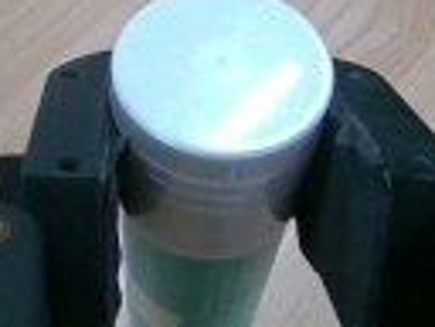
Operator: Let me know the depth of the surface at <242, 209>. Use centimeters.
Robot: 9.1 cm
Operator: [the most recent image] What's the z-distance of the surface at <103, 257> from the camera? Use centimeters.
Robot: 7.9 cm
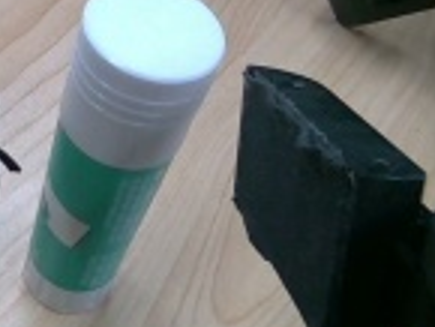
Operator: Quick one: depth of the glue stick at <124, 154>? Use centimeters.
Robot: 11.9 cm
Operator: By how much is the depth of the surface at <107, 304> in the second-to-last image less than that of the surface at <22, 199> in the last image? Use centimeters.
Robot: 11.2 cm
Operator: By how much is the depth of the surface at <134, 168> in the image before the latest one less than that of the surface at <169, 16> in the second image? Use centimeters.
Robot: 2.4 cm
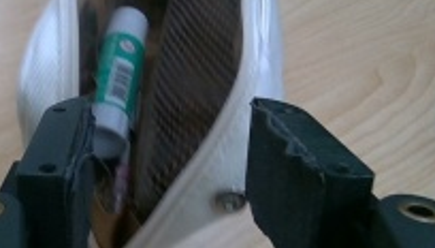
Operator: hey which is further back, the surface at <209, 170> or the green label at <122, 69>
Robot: the green label at <122, 69>
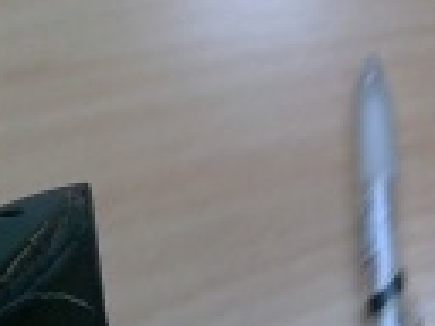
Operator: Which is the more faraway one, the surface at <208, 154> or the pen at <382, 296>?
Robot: the surface at <208, 154>
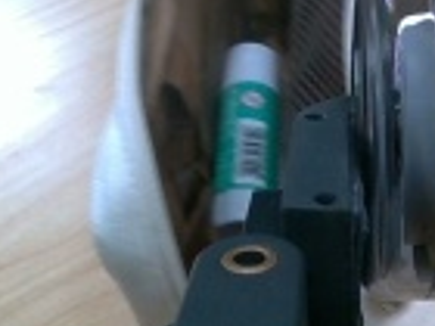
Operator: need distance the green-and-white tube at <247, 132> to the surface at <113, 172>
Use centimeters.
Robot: 10.2 cm
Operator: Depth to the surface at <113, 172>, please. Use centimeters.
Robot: 17.0 cm
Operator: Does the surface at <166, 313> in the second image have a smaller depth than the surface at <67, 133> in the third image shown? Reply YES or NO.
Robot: NO
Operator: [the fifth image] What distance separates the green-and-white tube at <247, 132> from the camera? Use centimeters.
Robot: 26.4 cm
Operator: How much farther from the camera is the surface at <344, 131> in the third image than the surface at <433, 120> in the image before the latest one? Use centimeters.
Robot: 8.3 cm
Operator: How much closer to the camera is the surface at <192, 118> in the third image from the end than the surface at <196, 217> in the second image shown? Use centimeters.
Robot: 4.2 cm
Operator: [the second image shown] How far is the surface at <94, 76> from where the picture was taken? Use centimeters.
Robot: 10.8 cm
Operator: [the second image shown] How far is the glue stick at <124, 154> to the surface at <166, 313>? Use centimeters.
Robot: 8.2 cm
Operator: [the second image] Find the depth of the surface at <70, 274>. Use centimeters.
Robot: 15.9 cm
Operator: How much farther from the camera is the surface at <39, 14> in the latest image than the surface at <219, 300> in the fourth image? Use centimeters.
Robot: 18.7 cm
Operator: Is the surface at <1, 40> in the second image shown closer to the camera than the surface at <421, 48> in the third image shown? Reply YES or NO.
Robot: YES
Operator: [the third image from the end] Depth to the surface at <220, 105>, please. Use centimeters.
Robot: 16.6 cm
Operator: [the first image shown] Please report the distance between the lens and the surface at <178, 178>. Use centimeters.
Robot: 8.6 cm
